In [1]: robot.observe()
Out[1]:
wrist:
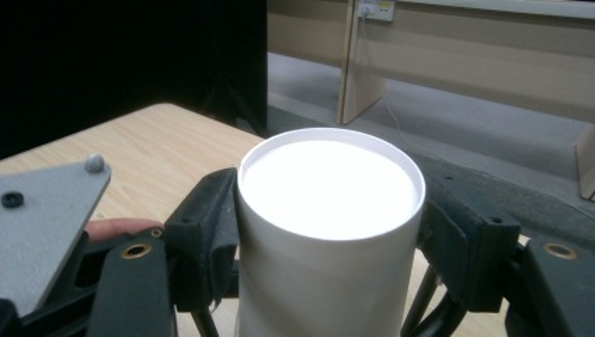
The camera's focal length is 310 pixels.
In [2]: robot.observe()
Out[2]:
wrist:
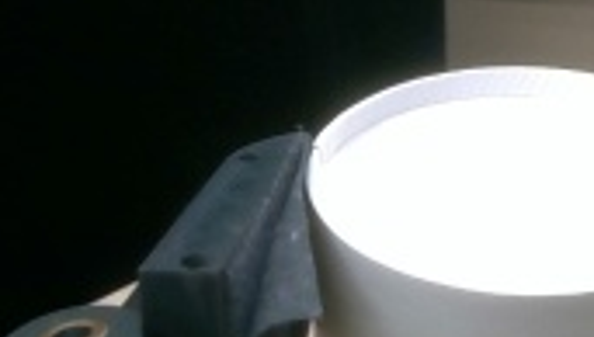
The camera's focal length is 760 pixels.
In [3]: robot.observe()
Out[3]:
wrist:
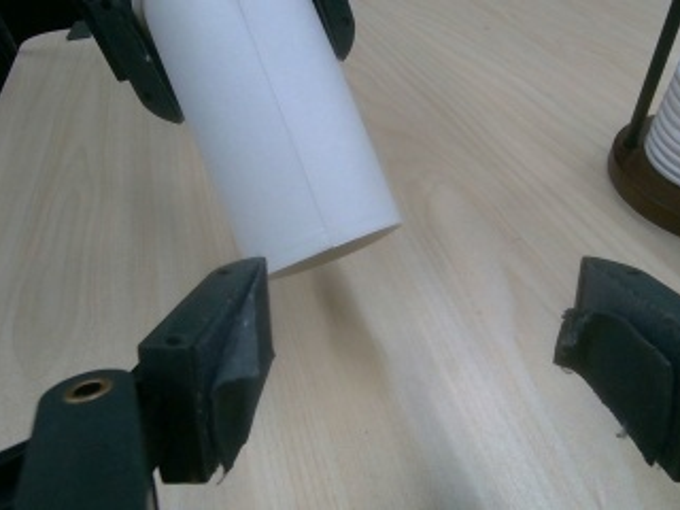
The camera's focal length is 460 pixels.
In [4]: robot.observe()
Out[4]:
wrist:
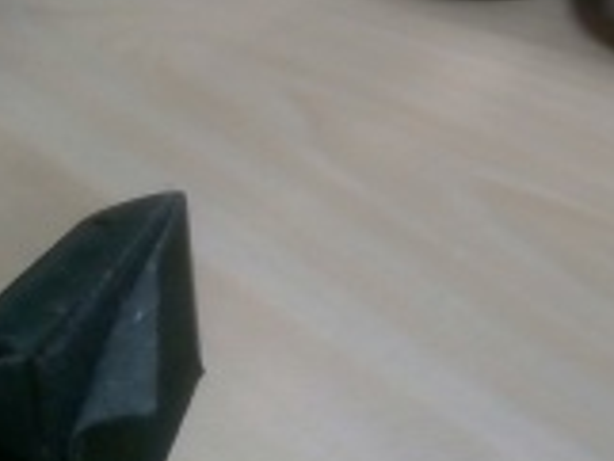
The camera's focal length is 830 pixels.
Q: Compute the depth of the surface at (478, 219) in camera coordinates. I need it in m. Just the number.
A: 0.216
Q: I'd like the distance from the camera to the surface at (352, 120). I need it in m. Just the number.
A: 0.264
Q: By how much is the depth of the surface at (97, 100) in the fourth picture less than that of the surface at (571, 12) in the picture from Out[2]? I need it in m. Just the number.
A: 1.386
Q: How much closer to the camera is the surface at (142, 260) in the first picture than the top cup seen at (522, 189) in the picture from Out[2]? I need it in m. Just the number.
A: 0.024
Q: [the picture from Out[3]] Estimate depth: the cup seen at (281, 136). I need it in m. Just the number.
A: 0.133
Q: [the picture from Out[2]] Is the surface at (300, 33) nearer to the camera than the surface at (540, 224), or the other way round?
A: surface at (540, 224)
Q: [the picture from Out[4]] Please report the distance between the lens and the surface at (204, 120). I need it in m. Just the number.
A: 0.283
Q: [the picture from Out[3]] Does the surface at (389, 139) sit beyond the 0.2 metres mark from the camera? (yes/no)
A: Yes
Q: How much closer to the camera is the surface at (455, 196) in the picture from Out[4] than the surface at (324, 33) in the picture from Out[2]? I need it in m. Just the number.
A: 1.357
